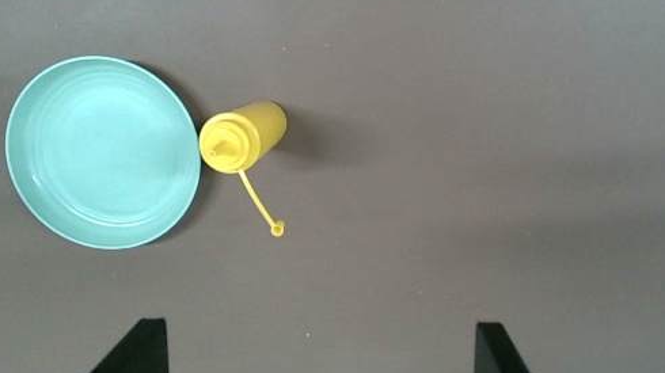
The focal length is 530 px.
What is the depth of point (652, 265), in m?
0.556
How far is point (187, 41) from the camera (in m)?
0.529
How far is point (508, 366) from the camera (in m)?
0.121
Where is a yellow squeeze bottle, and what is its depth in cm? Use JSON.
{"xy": [246, 136], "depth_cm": 39.0}
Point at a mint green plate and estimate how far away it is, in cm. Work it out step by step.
Location: (103, 151)
Edge pixels: (31, 81), (175, 224)
Size in pixels = √((175 − 31)² + (224 − 81)²) = 203 px
Actual size ≈ 20.1 cm
Depth = focal length × actual size / size in pixels = 530 × 20.1 / 203 = 52.5 cm
